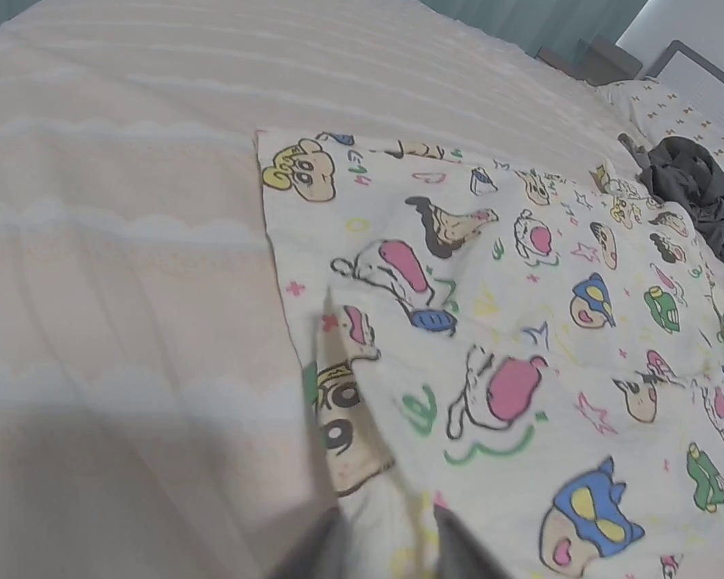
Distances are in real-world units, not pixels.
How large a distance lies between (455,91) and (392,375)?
42.1 cm

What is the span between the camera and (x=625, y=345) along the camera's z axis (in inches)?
7.87

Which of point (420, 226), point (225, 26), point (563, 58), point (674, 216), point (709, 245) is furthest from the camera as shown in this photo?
point (563, 58)

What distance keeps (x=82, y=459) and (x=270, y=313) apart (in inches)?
3.16

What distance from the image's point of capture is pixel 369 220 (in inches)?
7.19

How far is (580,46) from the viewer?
4.765 ft

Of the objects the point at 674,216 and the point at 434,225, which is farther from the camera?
the point at 674,216

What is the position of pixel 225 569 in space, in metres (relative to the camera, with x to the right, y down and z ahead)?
(-0.039, 0.075, 0.076)

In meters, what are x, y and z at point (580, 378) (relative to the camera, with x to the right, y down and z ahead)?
(0.091, 0.036, 0.129)

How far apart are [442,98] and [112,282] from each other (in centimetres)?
36.7

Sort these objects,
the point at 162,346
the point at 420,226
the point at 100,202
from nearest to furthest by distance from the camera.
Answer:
1. the point at 162,346
2. the point at 100,202
3. the point at 420,226

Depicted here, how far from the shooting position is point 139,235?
0.14m

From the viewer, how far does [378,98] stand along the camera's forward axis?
0.30 meters

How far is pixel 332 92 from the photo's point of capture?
281 mm

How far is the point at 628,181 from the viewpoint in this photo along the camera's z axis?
44.4cm

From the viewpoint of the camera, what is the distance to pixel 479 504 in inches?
3.33

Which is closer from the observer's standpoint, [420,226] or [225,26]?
[420,226]

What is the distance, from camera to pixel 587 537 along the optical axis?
3.64 inches

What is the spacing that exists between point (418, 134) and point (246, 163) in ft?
0.51

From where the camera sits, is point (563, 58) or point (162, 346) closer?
point (162, 346)

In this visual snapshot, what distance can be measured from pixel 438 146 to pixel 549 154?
21.3 cm

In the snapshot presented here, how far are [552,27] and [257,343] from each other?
1.99 m

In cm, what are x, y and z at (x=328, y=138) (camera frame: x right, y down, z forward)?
(-2.2, -9.6, 21.8)
